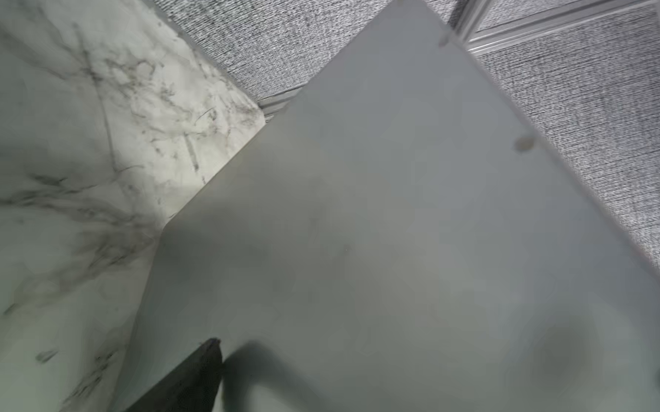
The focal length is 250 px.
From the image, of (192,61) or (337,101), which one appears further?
(192,61)

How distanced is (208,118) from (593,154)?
0.799 metres

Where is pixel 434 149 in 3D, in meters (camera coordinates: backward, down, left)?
(-0.074, -0.016, -0.032)

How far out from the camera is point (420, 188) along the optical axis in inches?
2.92

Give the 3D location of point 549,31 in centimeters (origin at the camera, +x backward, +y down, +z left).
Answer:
(-55.0, -37.2, -49.9)

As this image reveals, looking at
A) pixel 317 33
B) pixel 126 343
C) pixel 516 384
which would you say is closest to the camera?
pixel 516 384

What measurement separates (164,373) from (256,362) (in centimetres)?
7.5

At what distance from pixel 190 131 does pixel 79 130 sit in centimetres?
12.2

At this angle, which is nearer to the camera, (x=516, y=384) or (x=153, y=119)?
(x=516, y=384)

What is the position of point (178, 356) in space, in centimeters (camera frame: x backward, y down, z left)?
(-13.0, 7.3, 7.8)

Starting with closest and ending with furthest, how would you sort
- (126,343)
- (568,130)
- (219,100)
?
(126,343) < (219,100) < (568,130)

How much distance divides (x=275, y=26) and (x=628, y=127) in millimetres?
790

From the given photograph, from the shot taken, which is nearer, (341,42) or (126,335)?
(126,335)

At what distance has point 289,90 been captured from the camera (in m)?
0.608

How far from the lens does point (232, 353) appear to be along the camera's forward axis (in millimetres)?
108

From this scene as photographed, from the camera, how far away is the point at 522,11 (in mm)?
517

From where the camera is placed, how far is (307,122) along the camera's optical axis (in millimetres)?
109

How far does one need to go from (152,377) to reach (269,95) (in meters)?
0.573

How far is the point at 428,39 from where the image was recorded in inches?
3.17

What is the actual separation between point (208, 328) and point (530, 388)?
0.422 feet

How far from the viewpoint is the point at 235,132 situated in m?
0.408

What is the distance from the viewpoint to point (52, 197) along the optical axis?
0.152 metres

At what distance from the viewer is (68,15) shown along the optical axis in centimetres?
19.0
